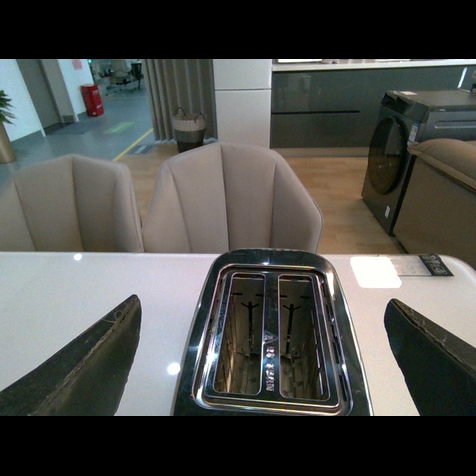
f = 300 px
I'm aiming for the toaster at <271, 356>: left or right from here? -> right
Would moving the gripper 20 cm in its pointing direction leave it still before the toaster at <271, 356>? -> no
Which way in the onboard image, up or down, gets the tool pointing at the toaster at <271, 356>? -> down
